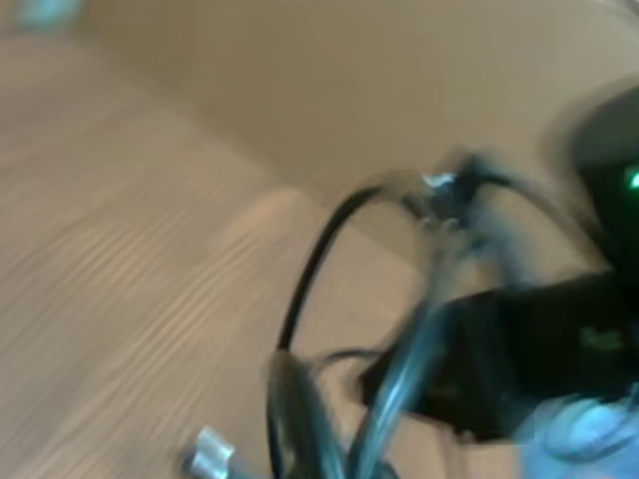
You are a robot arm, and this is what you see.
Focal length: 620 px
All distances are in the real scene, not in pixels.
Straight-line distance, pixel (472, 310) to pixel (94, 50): 79.2 centimetres.
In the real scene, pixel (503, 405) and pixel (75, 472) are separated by 31.5 centimetres, point to point.
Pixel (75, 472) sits 42.9 centimetres from the camera.
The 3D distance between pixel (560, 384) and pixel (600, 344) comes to 2.6 centimetres.
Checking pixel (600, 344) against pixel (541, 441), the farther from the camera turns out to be pixel (541, 441).
